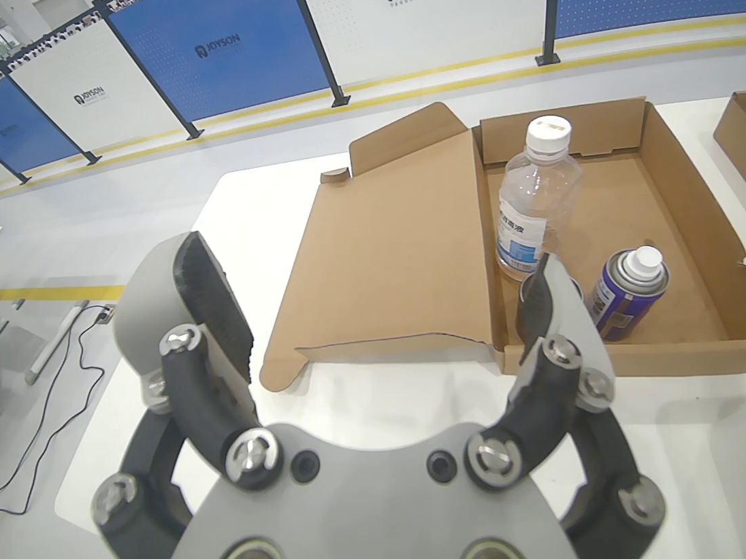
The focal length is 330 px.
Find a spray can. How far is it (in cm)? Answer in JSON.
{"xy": [628, 290], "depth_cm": 23.6}
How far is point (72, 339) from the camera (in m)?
1.61
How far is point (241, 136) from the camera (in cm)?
257.3
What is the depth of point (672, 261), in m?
0.33
